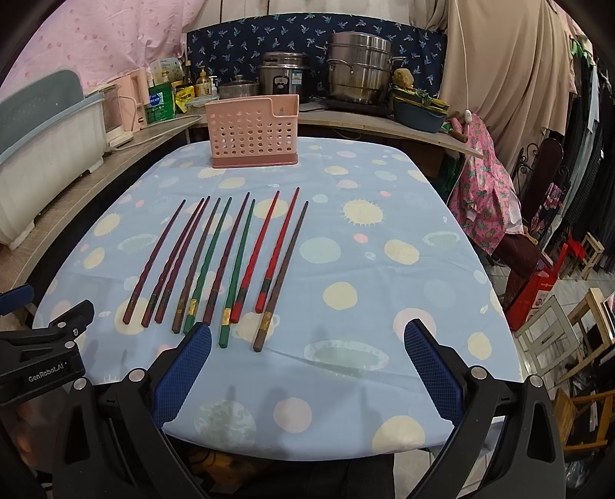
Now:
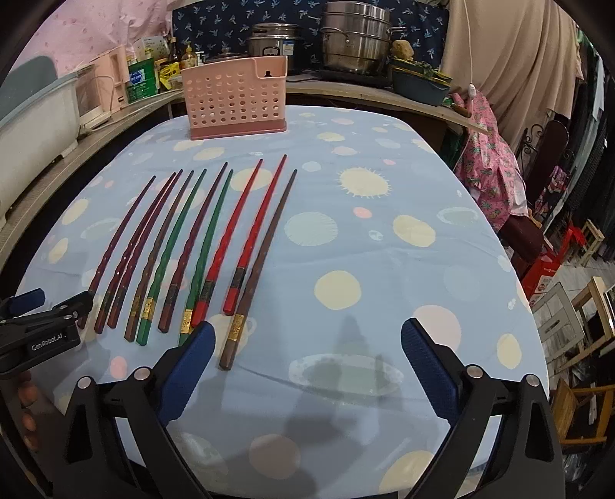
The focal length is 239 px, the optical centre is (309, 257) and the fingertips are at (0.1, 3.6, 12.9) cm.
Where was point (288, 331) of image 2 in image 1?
[304, 324]
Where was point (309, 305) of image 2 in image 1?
[319, 306]
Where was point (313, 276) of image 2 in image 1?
[322, 286]
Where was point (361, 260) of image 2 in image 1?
[359, 274]
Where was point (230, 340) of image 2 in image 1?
[261, 330]
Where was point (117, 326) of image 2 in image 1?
[163, 321]
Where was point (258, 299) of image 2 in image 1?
[281, 301]
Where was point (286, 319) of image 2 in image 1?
[302, 315]
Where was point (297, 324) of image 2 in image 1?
[310, 319]
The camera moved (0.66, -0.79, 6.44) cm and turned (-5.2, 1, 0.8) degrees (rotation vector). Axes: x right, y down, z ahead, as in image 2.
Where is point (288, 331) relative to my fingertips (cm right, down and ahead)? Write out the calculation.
Match in image 1: (304, 324)
Lens distortion: small
With the camera's turn undone = (304, 324) rotated by (5.2, -1, -0.8) degrees = (301, 301)
Disparity in y = 301 - 331 = -30 px
Pixels from centre = 301 - 257 = 44 px
Depth = (focal length * move down - pixels from centre * move ahead) / disparity = (239 * (-0.79) - 44 * 6.44) / (-30) = (-188.81 - 283.36) / (-30) = -472.17 / (-30) = 15.7 cm
Right of the camera = (x - centre x) * depth / focal length = (288 - 309) * 15.7 / 239 = -1.4 cm
Down from the camera = (y - centre y) * depth / focal length = (331 - 257) * 15.7 / 239 = 4.9 cm
From the fingertips = (right, down, depth) - fingertips = (-1.4, 4.9, 15.7) - (0.1, 3.6, 12.9) = (-1.5, 1.3, 2.8) cm
Is that point where the fingertips would close? no
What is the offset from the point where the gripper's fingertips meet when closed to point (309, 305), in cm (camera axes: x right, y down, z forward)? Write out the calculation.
Match in image 1: (319, 306)
Lens distortion: small
With the camera's turn undone = (319, 306) rotated by (5.2, -1, -0.8) degrees = (315, 284)
Disparity in y = 284 - 305 = -21 px
Pixels from centre = 284 - 257 = 27 px
Depth = (focal length * move down - pixels from centre * move ahead) / disparity = (239 * (-0.79) - 27 * 6.44) / (-21) = (-188.81 - 173.88) / (-21) = -362.69 / (-21) = 17.3 cm
Right of the camera = (x - centre x) * depth / focal length = (309 - 309) * 17.3 / 239 = 0.0 cm
Down from the camera = (y - centre y) * depth / focal length = (305 - 257) * 17.3 / 239 = 3.5 cm
From the fingertips = (right, down, depth) - fingertips = (0.0, 3.5, 17.3) - (0.1, 3.6, 12.9) = (-0.1, -0.1, 4.4) cm
Is that point where the fingertips would close? no
